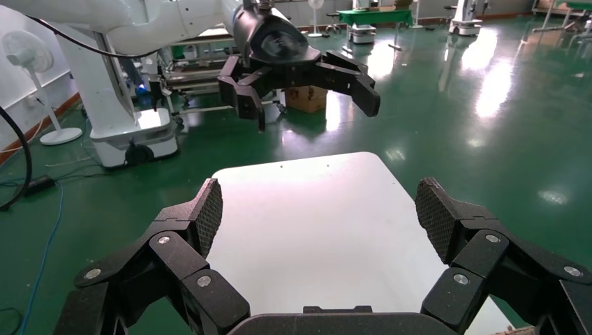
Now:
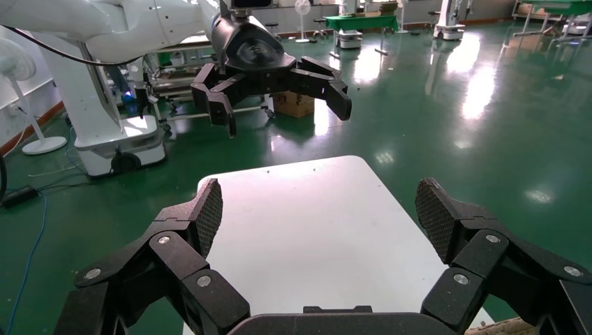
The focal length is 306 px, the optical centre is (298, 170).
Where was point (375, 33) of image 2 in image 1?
[389, 28]
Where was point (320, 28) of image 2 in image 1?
[332, 23]
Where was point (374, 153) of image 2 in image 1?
[385, 150]
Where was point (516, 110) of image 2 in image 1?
[533, 109]
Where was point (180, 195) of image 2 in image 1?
[191, 189]
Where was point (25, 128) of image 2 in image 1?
[43, 118]
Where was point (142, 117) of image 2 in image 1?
[156, 110]
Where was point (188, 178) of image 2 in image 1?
[200, 171]
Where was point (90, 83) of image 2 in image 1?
[106, 75]
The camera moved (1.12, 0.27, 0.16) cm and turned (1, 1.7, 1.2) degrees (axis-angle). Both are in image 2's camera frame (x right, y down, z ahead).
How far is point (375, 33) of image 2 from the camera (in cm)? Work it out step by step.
In image 1: (389, 28)
Lens distortion: small
Corrected for the turn = (389, 28) rotated by (-1, -1.7, -1.2) degrees = (376, 34)
Parallax in x = 376 − 375 = 1 px, too small to triangulate
Depth by eye ≈ 771.4 cm
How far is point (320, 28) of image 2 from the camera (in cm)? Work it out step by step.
In image 1: (332, 23)
Lens distortion: small
Corrected for the turn = (332, 23) rotated by (-1, -1.7, -1.2) degrees = (320, 29)
Parallax in y = 29 − 28 = 1 px, too small to triangulate
Depth by eye ≈ 741.9 cm
